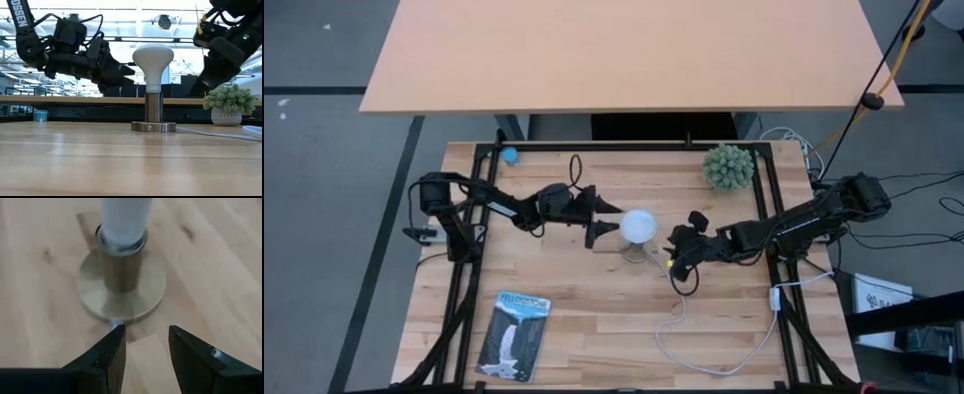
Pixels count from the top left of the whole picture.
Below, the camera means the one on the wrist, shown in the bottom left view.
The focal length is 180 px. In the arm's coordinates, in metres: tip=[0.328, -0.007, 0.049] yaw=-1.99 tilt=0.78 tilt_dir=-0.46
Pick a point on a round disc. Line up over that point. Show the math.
Round disc: at (119, 306)
Going straight down, the gripper lands at: (140, 345)
Gap right in the picture ≈ -0.019 m
Gap up in the picture ≈ 0.036 m
Picture right, in the arm's axes = (cos(yaw), sin(yaw)) = (cos(-1.99), sin(-1.99)) = (-0.407, -0.913)
Picture up, in the arm's axes = (-sin(yaw), cos(yaw)) = (0.913, -0.407)
Move = gap right × picture right + gap up × picture up = -0.019 × (-0.407, -0.913) + 0.036 × (0.913, -0.407) = (0.041, 0.003) m
New position = tip + move = (0.328, -0.007) + (0.041, 0.003) = (0.369, -0.004) m
Length of the move = √(0.041² + 0.003²) = 0.041 m
Lined up before moving (within 0.02 m)? 0.041 ≥ 0.02, so no
